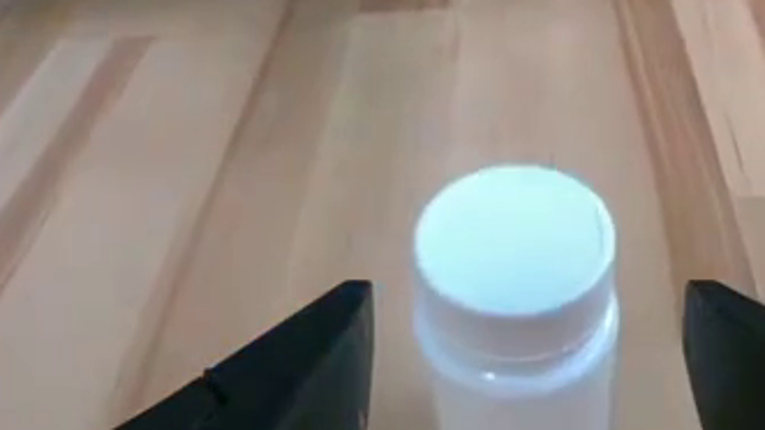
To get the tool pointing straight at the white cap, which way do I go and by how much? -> Left: 0.3 cm and up: 0.2 cm.
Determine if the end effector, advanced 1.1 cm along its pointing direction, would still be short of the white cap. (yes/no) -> Yes.
